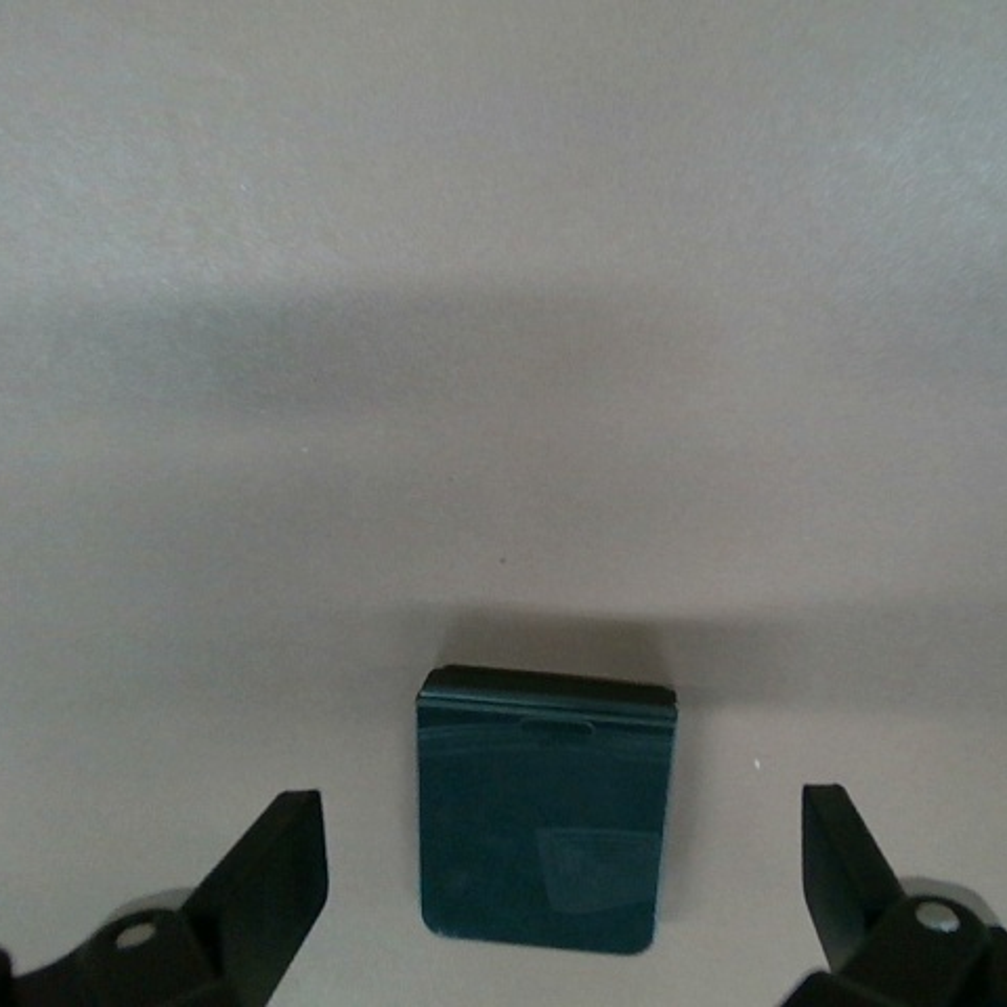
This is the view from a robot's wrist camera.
(1) Check whether the small black phone measures more than 110 millimetres from side to side. True or false?
Solution: False.
(2) From where this photo was taken, how far away is the small black phone?
Solution: 223 millimetres.
